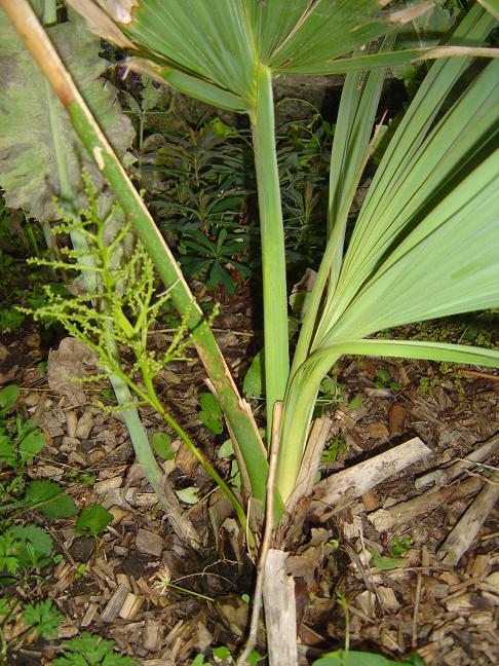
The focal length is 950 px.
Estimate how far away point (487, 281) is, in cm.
62.8
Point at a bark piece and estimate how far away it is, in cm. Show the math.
Position in the image: (365, 476)
Edge pixels: (312, 506), (425, 444)
Size in pixels = sqrt((425 - 312)^2 + (506 - 444)^2) = 129 px
True size: about 11.1 cm
Distance = focal length * true size / size in pixels = 950 * 11.1 / 129 = 81.7 cm
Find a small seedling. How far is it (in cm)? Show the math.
Position in the image: (93, 522)
Edge pixels: (96, 556), (98, 504)
Size in pixels = sqrt((98 - 96)^2 + (556 - 504)^2) = 52 px
True size: about 4.6 cm
Distance = focal length * true size / size in pixels = 950 * 4.6 / 52 = 84.0 cm
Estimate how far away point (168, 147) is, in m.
1.10
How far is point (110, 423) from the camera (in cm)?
96.0
